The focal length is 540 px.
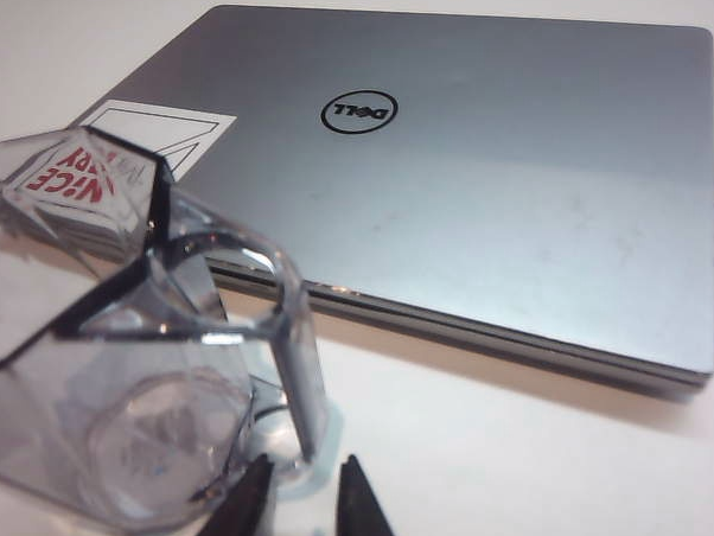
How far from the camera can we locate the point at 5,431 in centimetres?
10.9

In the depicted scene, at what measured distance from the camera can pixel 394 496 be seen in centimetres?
16.9

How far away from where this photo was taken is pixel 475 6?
392 mm

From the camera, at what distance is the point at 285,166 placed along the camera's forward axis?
25.6 cm

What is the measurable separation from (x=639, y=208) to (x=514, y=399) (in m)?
0.09

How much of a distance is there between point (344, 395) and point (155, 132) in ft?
0.61

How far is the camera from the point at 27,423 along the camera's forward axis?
0.11m

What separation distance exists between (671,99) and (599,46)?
59 mm

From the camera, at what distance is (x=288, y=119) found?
28.3 centimetres

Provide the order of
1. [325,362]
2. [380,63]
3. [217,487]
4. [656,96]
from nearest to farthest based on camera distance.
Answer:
[217,487]
[325,362]
[656,96]
[380,63]

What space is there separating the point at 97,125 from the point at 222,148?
0.09 m

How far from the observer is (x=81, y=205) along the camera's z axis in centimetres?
25.7

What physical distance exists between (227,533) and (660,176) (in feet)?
0.70

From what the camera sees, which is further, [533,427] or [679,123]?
[679,123]

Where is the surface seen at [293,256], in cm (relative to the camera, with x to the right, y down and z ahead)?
(-2.5, -0.5, 21.6)

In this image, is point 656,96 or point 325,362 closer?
point 325,362

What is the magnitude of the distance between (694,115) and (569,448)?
0.17m

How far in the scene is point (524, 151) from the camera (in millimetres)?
240

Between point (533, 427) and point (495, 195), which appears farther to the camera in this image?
point (495, 195)

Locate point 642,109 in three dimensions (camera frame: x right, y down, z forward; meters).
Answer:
(0.131, -0.073, 0.249)

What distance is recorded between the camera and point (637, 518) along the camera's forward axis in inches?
6.12

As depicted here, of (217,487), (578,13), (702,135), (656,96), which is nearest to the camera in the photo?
(217,487)

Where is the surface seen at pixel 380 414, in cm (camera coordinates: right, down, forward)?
(0.8, 5.1, 18.8)
